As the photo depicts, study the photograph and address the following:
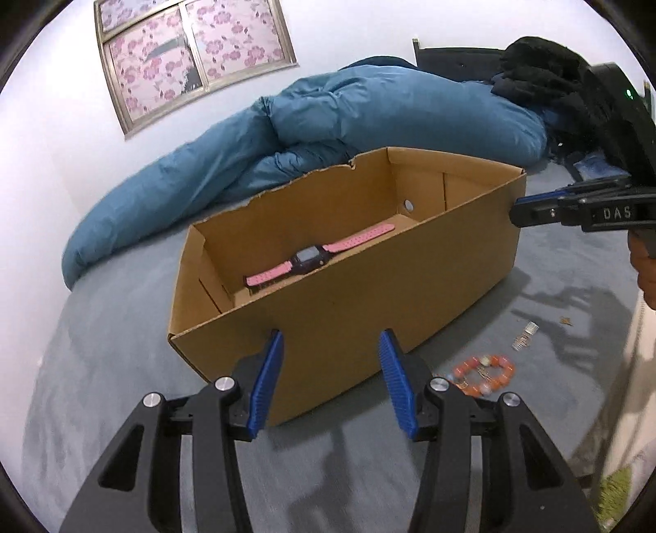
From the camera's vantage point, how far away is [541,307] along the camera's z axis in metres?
0.190

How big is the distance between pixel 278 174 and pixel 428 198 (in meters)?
0.422

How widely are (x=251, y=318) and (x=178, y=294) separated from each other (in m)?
0.076

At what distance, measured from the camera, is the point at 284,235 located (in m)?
0.322

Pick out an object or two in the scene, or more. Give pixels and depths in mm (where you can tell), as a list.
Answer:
- pink-strapped watch (315,256): 319 mm
- open cardboard box (369,295): 142 mm
- orange bead bracelet (484,375)
- blue duvet (328,122): 461 mm

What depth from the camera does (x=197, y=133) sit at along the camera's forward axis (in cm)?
139.2

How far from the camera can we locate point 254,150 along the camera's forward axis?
57.4cm

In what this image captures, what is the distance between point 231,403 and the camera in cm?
7.0

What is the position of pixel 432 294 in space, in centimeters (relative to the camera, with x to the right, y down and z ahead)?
(7.3, 1.3, 16.9)

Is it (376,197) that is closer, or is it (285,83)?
(376,197)

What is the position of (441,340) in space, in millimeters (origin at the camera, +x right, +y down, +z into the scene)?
(99, 56, 201)

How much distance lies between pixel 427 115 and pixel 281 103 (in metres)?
0.344

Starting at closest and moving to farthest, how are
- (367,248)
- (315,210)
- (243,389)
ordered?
(243,389), (367,248), (315,210)

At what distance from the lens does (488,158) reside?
1.400 ft

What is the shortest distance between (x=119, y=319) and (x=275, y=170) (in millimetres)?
494

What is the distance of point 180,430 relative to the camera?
0.205 feet

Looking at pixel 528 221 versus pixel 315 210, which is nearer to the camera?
pixel 528 221

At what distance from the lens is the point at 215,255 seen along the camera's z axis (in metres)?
0.293
